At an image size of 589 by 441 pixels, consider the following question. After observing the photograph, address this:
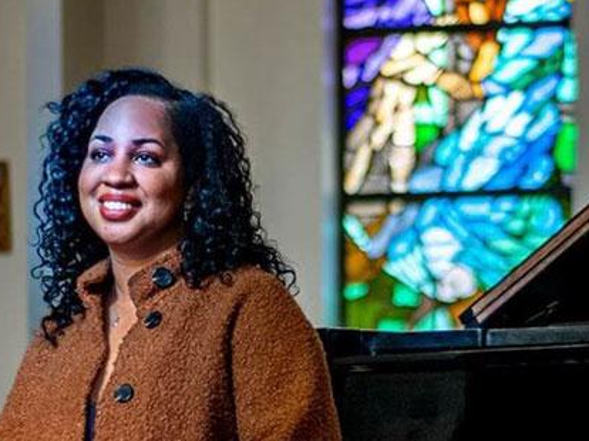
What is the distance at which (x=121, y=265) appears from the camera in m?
2.58

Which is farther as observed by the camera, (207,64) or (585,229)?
(207,64)

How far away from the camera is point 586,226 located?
3.81 meters

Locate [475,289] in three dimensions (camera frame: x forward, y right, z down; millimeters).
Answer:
(10349, 949, 360)

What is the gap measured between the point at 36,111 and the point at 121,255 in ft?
20.2

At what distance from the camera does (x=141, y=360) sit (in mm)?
2441

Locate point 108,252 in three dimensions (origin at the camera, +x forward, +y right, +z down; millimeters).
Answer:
(2670, -250, 43)

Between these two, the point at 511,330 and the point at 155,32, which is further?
the point at 155,32

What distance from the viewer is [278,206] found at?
10.4m

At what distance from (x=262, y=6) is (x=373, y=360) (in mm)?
6987

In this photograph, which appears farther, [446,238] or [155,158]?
[446,238]

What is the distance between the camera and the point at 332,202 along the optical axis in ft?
34.6

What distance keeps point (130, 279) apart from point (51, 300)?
17 cm

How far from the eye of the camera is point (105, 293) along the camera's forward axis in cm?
260

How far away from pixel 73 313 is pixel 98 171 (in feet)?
0.67

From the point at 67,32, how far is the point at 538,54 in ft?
8.14

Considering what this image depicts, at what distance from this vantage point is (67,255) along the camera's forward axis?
8.72 ft

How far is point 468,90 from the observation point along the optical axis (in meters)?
10.7

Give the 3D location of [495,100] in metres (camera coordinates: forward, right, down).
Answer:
(10.59, 1.07, -0.64)

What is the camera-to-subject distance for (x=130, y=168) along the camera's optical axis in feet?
8.31

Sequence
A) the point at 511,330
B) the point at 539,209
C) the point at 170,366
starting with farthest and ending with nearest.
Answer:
the point at 539,209 > the point at 511,330 > the point at 170,366

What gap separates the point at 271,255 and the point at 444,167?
8.10 m

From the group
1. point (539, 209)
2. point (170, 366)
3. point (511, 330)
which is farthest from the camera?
point (539, 209)
